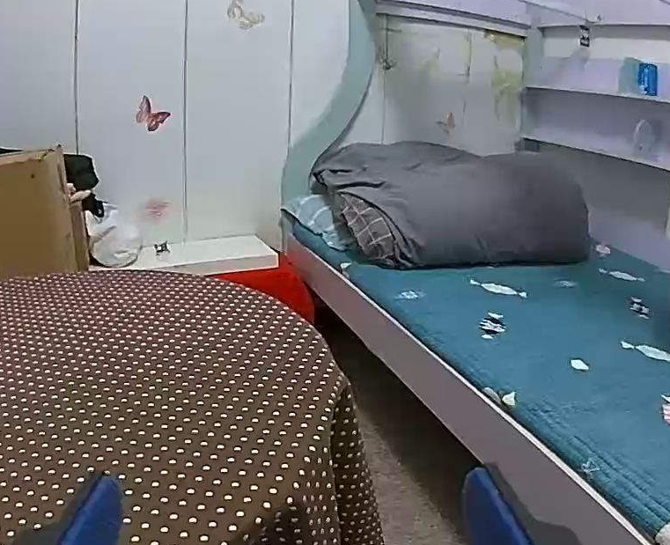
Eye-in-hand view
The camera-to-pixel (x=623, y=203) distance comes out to 1.96m.
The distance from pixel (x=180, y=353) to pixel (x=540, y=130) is 2.30m.
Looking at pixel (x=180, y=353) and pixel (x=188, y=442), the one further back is pixel (x=180, y=353).
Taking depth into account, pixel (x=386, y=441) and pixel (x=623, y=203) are 1.36m apart.
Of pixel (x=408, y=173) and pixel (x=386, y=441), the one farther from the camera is pixel (x=408, y=173).
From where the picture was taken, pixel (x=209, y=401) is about 0.39m away.
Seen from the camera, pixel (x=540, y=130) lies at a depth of 2.35m.
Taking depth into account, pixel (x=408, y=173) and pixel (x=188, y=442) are 1.53m apart.
